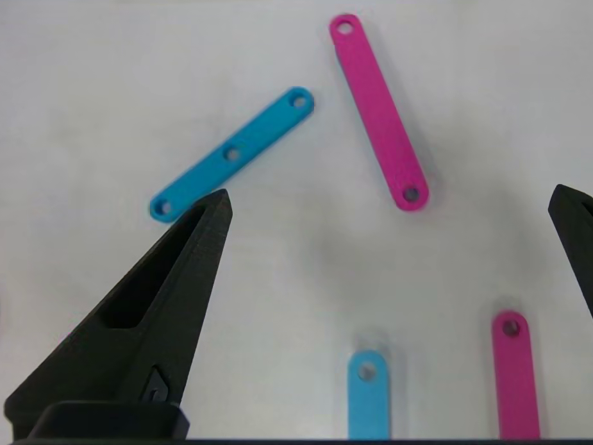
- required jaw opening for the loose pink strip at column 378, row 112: 2 centimeters
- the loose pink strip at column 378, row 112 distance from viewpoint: 24 centimeters
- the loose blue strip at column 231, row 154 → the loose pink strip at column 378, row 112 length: 9 centimeters
